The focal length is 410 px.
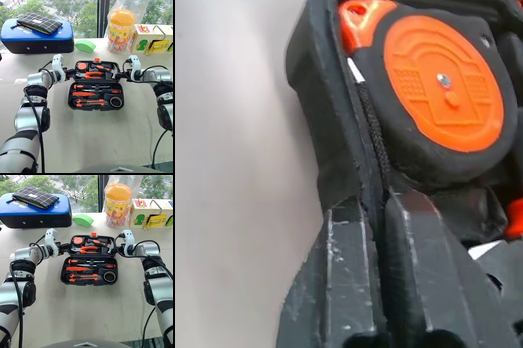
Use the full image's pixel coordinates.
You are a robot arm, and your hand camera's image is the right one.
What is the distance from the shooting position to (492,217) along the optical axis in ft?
0.355

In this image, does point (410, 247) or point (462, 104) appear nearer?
point (410, 247)

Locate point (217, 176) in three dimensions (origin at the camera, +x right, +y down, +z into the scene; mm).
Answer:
(-37, 1, 113)

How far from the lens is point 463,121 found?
0.341ft

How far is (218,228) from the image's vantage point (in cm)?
10.7

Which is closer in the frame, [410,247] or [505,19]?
[410,247]

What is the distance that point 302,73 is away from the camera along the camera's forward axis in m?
0.104

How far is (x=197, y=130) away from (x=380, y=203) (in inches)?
2.49

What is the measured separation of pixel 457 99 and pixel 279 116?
0.055 m

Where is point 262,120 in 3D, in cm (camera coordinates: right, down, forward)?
(-2.7, -1.7, 12.6)

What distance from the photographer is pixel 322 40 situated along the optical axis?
9.7cm

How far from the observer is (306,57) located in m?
0.101

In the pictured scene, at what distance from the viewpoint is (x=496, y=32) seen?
13.6cm

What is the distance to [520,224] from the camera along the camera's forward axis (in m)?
0.108

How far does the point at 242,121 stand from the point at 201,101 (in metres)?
0.013
